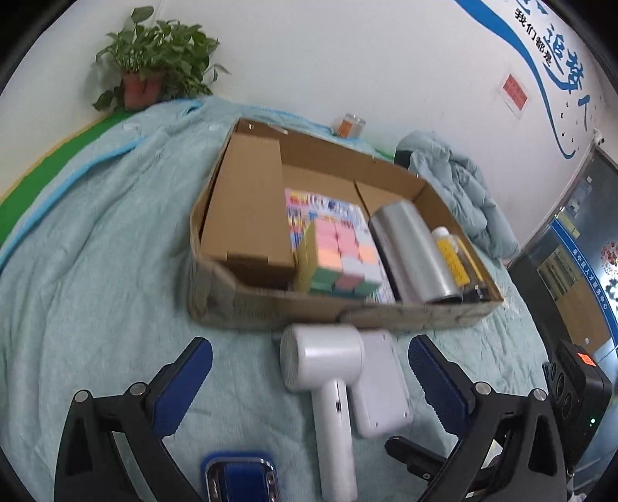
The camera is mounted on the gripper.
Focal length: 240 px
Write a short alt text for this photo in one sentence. A robot gripper reaches over a cloth-covered surface toward a white hammer-shaped object in front of an open box of assorted items.
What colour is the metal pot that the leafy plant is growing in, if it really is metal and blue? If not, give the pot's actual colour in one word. Reddish-brown
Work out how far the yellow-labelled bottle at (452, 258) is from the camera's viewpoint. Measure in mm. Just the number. 278
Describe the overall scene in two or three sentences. A surface covered with a pale blue-green cloth holds an open box of mixed items, with a white mallet-like object and a white rounded case in front of it. A leafy plant and a bundled grey-blue padded item sit towards the back, near a white wall with blue decoration and Chinese characters. Black gripper jaws with dark blue pads reach in from the bottom of the view.
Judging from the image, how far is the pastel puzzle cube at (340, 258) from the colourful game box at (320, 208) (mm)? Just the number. 145
